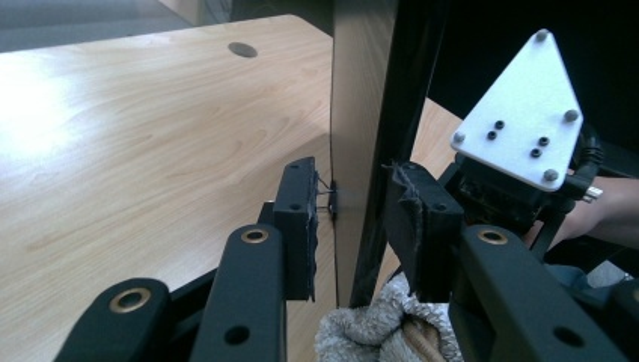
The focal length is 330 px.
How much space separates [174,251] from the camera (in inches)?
10.57

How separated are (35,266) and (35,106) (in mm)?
183

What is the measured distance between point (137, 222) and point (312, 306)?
0.164m

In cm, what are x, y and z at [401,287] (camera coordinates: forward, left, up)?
(15.8, -4.0, -5.1)

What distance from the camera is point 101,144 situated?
1.040 ft

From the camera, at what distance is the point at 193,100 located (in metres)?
0.409

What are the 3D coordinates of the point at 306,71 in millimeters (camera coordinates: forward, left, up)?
(561, 22, 188)

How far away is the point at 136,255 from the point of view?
25.6 cm

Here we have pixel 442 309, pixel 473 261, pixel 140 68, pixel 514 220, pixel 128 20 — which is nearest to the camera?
pixel 473 261

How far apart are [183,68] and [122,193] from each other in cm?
23.1

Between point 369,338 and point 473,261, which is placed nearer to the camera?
point 473,261

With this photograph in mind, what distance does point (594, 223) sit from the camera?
0.249 meters

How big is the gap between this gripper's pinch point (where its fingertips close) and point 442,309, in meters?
0.080

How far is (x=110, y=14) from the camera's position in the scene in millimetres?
1657

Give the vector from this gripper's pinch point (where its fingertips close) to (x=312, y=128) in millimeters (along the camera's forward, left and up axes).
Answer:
(341, 19, 74)

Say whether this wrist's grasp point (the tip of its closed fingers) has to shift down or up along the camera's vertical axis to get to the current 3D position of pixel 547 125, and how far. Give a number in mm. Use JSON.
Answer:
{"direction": "up", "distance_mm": 27}

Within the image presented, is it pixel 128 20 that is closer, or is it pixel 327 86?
pixel 327 86

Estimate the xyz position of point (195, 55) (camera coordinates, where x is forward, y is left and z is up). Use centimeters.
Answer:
(48.3, 18.4, 18.7)

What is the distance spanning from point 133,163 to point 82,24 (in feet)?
5.495

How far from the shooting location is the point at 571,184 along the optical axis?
0.159 meters

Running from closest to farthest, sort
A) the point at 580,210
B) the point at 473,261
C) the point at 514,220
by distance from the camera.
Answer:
the point at 473,261 → the point at 514,220 → the point at 580,210

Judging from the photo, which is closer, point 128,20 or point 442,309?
point 442,309

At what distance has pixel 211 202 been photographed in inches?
12.35

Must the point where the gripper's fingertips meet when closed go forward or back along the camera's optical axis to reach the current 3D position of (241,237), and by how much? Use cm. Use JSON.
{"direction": "back", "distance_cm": 3.8}

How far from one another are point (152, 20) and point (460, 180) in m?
2.055

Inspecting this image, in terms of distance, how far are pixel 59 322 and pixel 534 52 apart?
0.320 meters

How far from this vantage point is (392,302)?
15.7 cm
